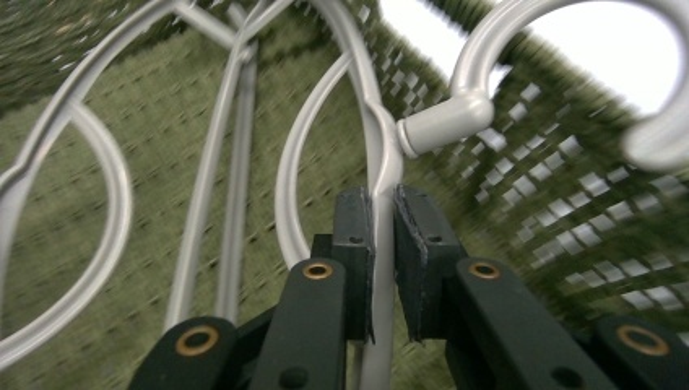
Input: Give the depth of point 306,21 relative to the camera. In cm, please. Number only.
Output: 25.9
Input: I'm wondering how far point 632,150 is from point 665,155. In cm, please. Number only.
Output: 2.0
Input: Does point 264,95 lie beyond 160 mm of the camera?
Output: yes
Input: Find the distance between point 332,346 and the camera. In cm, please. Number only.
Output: 5.3
